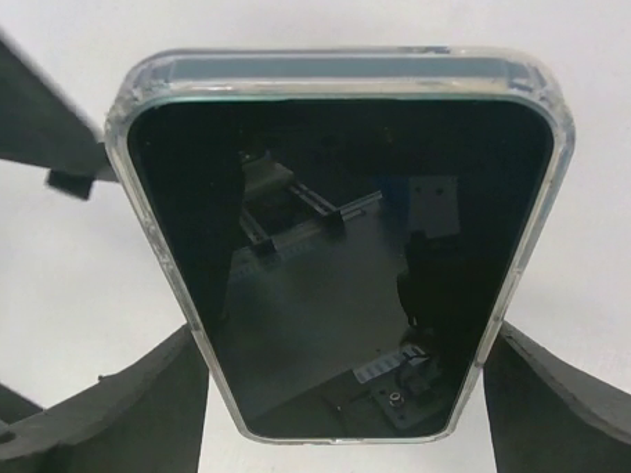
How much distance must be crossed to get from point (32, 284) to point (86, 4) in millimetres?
296

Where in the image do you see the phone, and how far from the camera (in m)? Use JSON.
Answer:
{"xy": [342, 233], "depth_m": 0.111}

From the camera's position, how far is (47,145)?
0.174m

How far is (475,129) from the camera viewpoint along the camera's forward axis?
85mm

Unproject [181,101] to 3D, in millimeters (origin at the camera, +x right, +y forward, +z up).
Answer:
(-21, 88, 21)

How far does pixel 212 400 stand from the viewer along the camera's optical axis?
435 millimetres

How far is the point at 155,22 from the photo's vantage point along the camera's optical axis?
55.4 centimetres

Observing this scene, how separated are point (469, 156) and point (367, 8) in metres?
0.429

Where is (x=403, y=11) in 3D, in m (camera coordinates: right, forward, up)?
(0.075, 0.464, 0.191)

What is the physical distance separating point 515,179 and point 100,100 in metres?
0.537

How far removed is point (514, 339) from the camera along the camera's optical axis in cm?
11.9

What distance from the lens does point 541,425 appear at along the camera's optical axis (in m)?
0.094

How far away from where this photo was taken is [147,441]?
0.313 ft

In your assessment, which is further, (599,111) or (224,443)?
(224,443)

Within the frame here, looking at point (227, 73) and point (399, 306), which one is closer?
point (227, 73)

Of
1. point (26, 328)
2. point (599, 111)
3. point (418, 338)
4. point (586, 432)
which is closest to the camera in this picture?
point (586, 432)

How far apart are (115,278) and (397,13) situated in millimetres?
339

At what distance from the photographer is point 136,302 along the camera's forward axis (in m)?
0.481
